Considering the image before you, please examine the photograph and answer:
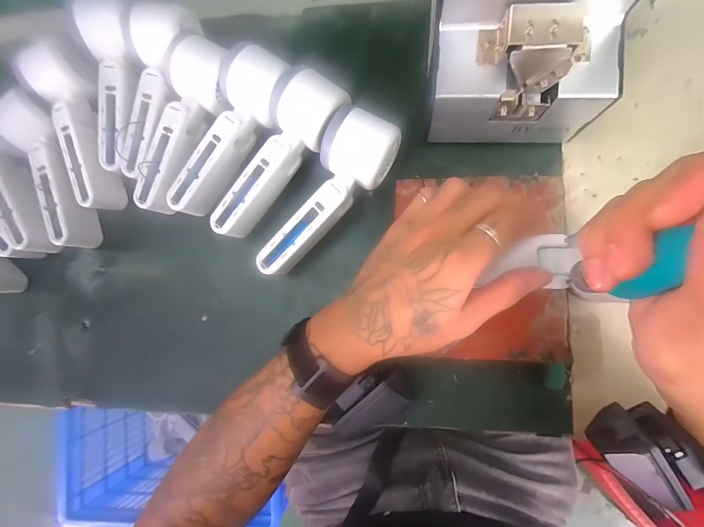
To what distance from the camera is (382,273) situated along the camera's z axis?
0.768ft

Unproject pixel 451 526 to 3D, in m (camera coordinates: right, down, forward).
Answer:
(0.110, 0.290, 0.370)

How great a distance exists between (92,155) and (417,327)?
33.9cm

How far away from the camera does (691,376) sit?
0.141 m

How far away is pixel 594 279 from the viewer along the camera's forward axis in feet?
0.542

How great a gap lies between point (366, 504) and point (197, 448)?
22.4cm

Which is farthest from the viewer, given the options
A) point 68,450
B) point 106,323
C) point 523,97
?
point 68,450

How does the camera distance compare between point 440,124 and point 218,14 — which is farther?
point 218,14

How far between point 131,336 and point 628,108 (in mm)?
523

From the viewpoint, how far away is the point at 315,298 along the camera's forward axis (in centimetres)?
32.4

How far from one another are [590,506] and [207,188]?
1.208m

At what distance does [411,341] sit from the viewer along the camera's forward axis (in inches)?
8.92

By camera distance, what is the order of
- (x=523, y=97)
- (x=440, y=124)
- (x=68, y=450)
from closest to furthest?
(x=523, y=97) → (x=440, y=124) → (x=68, y=450)

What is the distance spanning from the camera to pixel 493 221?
217mm

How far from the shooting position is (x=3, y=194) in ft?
1.082

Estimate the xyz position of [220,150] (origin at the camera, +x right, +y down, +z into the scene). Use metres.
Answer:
(-0.119, -0.103, 0.309)

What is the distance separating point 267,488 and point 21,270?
347mm

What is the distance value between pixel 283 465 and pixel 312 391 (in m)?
0.079

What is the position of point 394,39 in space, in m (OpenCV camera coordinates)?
(0.042, -0.218, 0.333)

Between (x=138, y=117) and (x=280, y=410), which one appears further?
(x=138, y=117)

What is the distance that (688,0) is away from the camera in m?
0.296

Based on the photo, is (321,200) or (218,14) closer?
(321,200)

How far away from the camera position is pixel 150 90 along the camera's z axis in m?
0.320
